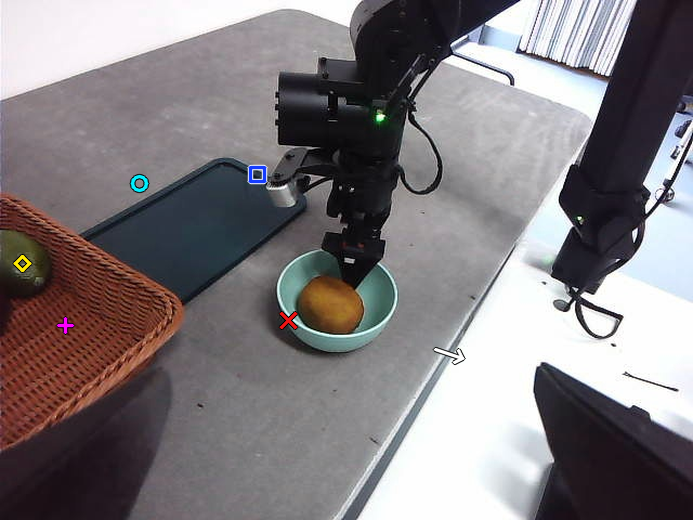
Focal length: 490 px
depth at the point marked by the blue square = 27 in
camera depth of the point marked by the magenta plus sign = 19 in
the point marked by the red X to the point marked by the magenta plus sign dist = 8 in
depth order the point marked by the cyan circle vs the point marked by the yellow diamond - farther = the point marked by the cyan circle
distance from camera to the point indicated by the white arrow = 20 in
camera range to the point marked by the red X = 19 in
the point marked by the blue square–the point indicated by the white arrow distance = 15 in
